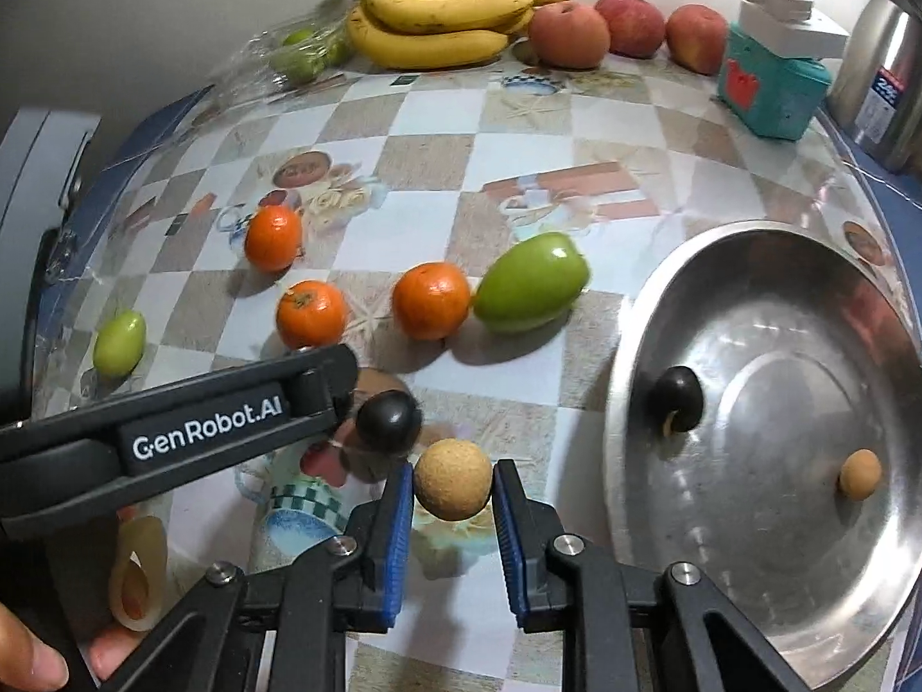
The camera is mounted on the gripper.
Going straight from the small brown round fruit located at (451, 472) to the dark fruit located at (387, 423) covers 0.05m.
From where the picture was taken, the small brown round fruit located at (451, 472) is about 0.12m away.
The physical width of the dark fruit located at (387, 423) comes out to 0.03m.
